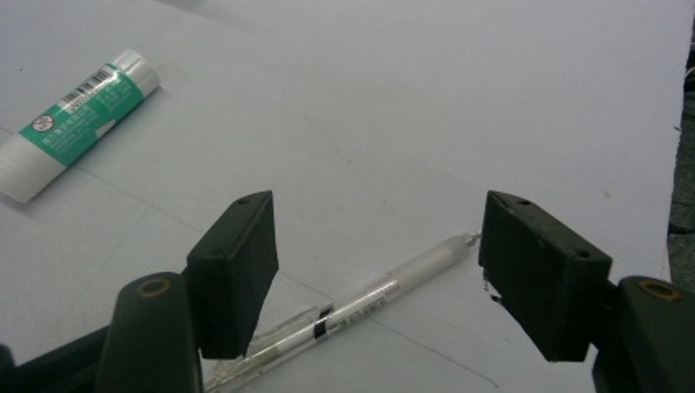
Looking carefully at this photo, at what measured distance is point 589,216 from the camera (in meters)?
0.187

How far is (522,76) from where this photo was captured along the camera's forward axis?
227 millimetres

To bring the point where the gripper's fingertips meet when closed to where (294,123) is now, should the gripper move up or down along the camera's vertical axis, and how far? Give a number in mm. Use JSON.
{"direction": "up", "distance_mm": 51}

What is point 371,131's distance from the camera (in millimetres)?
207

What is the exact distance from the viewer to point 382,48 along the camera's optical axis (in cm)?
23.4

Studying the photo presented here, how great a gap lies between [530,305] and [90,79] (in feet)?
0.742

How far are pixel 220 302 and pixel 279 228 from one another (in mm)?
111

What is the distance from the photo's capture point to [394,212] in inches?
7.32

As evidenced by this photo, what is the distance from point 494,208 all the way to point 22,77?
283 millimetres

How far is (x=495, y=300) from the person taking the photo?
0.167 metres

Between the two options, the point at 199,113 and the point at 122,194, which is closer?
the point at 122,194

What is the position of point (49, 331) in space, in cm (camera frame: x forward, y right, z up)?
(16.0, -13.4, -6.1)

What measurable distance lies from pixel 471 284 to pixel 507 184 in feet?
0.200

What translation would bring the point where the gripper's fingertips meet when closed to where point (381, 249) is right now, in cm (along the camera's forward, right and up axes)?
(6.5, 0.9, -1.8)

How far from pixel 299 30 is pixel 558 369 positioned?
0.242 meters

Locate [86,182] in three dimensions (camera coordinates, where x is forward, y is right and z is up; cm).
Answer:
(19.1, -14.0, 0.8)

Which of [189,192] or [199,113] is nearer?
[189,192]

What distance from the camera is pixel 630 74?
0.228m

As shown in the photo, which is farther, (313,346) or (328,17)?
(328,17)

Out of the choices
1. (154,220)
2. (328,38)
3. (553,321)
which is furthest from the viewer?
(328,38)

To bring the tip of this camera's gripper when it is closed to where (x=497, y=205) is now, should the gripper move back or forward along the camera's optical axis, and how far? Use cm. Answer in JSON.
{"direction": "back", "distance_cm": 1.9}

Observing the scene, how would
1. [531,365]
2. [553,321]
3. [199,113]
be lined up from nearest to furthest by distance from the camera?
[553,321]
[531,365]
[199,113]

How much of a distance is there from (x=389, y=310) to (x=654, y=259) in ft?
0.453

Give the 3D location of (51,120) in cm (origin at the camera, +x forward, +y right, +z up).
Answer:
(17.8, -14.8, 3.9)

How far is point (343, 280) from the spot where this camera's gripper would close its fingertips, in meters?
0.068

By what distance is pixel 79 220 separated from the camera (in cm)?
18.2

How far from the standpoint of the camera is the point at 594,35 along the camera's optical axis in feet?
0.795
